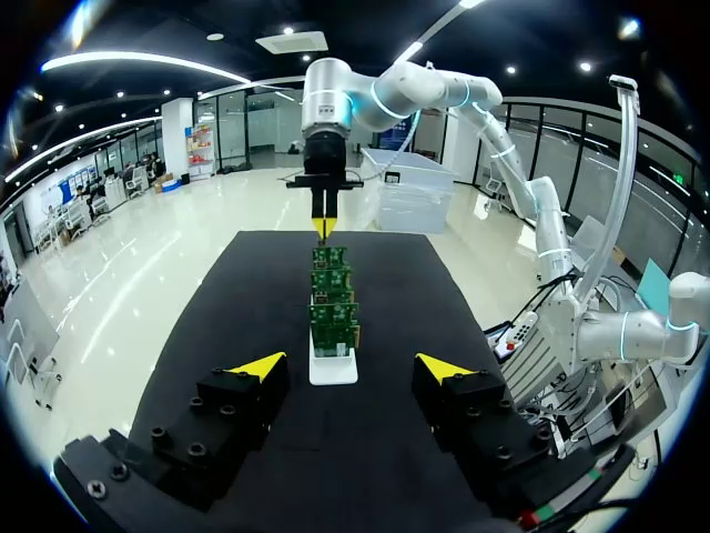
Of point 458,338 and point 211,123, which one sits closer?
point 458,338

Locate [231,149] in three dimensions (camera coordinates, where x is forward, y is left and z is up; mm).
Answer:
(4668, 3160, 3027)

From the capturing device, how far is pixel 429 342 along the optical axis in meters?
0.437

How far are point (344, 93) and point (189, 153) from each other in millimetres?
6246

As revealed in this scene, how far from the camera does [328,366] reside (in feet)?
1.223

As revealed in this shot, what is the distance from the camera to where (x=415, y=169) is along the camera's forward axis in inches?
87.89

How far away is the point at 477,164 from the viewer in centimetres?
480.2

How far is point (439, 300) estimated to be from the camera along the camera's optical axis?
54.5 cm

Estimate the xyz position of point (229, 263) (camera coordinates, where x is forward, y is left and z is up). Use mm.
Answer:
(609, 374, 19)

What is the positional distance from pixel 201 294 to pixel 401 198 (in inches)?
87.29

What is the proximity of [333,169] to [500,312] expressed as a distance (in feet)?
5.688

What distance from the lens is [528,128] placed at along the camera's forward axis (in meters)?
3.048

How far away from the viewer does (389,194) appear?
2.333 metres

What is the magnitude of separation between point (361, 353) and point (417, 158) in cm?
309.3

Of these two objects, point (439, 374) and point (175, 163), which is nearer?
point (439, 374)

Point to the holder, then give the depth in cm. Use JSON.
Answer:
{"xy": [334, 369], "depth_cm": 37.0}

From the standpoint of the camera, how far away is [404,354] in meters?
0.411

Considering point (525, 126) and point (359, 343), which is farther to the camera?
point (525, 126)
